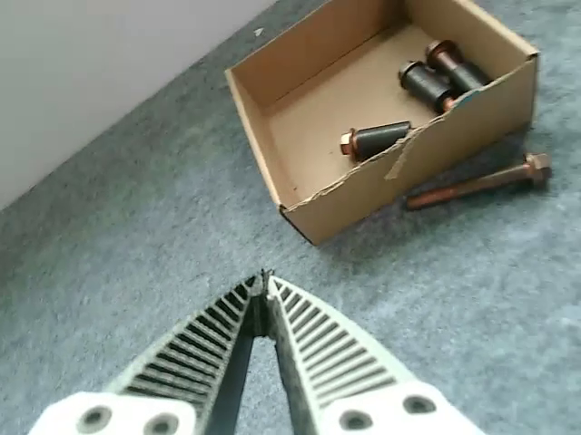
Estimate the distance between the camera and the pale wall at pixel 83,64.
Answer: Depth: 42.0 centimeters.
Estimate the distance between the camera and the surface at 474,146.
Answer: Depth: 23.9 centimeters.
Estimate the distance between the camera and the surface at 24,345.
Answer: Depth: 36.4 centimeters.
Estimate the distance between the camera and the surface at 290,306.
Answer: Depth: 11.1 centimeters.
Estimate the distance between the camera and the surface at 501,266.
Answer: Depth: 20.7 centimeters.
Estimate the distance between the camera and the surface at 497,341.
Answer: Depth: 19.3 centimeters.
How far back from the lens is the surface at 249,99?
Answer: Roughly 32.2 centimeters from the viewpoint.
